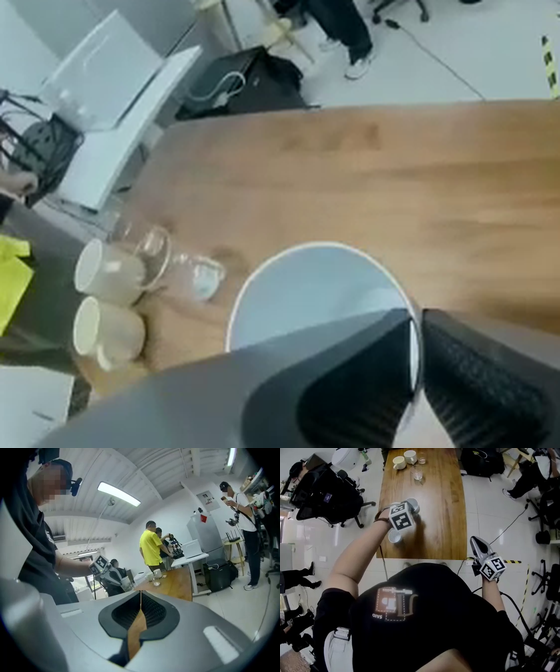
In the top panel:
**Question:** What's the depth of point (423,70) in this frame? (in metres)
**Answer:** Around 1.298 metres.

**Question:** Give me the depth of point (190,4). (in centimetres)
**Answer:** Close to 147.7 centimetres.

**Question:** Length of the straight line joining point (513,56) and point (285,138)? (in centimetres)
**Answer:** I'd say 135.5 centimetres.

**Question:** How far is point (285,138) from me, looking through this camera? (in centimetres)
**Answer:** Around 50.9 centimetres.

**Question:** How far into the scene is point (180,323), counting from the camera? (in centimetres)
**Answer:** Roughly 48.4 centimetres.

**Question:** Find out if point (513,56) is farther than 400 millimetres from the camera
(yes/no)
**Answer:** Yes.

